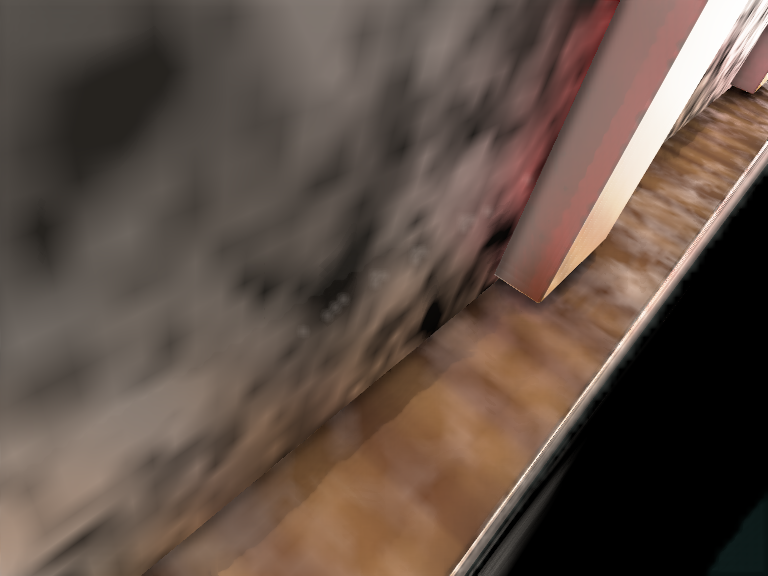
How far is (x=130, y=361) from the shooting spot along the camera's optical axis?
0.391 ft

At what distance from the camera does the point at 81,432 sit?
0.120 meters

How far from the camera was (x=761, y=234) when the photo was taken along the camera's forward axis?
6.4cm

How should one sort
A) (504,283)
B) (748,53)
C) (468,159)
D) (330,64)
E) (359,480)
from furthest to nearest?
(748,53) → (504,283) → (359,480) → (468,159) → (330,64)

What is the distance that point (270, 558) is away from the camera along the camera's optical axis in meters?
0.196

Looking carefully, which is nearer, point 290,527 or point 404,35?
point 404,35

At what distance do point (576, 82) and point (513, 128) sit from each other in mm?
51

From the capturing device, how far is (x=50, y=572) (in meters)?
0.141

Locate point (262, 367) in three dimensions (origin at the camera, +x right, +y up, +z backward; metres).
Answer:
(-0.036, -0.023, -0.167)

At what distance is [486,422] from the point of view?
10.21 inches

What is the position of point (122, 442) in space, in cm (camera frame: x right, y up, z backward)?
(-6.1, -3.6, -13.4)

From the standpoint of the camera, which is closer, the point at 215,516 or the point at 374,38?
the point at 374,38

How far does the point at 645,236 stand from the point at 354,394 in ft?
0.901

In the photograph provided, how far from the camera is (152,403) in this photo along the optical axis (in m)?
0.134

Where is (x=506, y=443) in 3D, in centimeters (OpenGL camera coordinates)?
(5.4, -6.9, -25.3)

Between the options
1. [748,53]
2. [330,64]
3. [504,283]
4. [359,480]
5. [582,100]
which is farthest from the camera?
[748,53]

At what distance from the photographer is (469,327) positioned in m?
0.303

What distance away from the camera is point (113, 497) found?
144 millimetres

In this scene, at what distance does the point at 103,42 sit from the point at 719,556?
227 mm

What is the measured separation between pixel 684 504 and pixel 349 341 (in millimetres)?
189

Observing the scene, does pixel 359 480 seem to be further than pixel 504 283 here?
No

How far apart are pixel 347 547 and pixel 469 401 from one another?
91 mm

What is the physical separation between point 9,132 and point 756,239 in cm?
9.3
